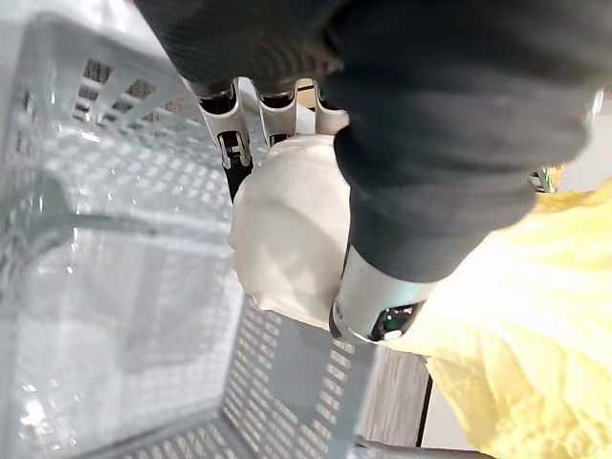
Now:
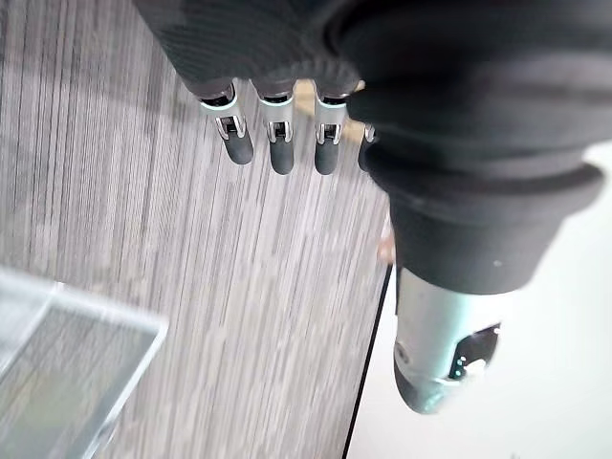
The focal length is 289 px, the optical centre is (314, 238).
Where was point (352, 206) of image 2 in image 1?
hidden
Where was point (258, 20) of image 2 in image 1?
on the gripper
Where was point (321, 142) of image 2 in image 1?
moved
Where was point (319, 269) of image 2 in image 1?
hidden
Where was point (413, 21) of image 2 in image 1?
on the gripper
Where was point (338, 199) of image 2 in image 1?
hidden
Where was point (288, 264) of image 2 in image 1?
hidden
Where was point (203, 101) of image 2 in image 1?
on the gripper
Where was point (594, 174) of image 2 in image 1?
on the gripper
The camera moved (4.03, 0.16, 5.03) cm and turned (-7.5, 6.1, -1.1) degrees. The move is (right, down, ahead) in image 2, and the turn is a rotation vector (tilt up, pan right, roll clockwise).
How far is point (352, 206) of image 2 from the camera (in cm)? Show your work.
Same point in image 1: hidden, so can't triangulate
Depth by eye ≈ 110.9 cm
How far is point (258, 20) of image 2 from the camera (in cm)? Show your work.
Same point in image 1: it moves with the camera, so can't triangulate
Depth by eye ≈ 6.8 cm
